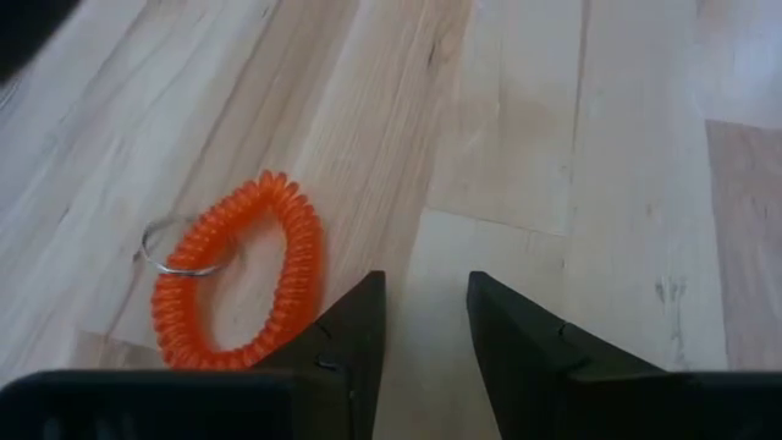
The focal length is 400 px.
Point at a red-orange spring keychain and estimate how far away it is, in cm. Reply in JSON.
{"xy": [266, 193], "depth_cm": 10.9}
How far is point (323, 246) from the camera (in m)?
0.10
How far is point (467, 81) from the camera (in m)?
0.12
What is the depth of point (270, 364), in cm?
6.0
